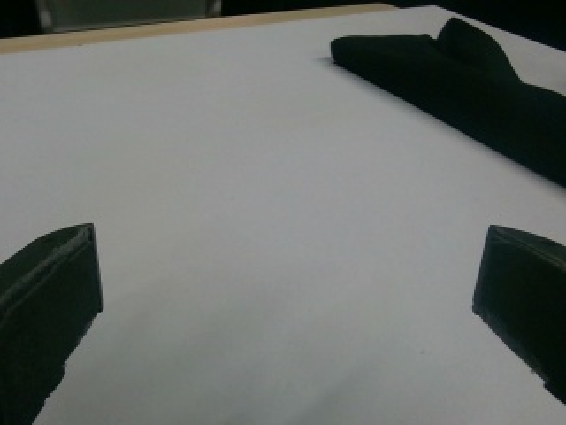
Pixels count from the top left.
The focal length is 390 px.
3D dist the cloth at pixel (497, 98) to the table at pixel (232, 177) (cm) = 23.3
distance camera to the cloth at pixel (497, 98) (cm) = 32.4
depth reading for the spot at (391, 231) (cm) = 22.9
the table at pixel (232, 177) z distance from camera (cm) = 23.9
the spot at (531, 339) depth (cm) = 7.9
